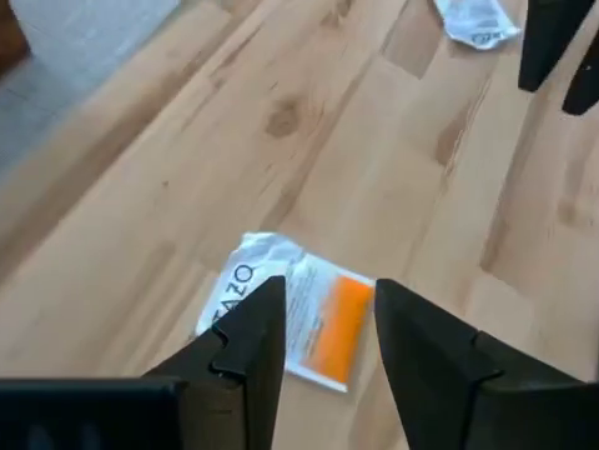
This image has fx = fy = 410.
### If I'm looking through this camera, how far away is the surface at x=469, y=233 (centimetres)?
around 27.0 centimetres

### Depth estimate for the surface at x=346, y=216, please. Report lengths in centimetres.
around 25.2 centimetres

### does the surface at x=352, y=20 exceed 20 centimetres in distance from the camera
yep

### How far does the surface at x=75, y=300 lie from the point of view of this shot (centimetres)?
around 19.7 centimetres

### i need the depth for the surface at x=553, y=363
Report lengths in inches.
around 9.7 inches

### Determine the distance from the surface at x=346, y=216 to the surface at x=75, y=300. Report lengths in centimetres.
around 15.5 centimetres

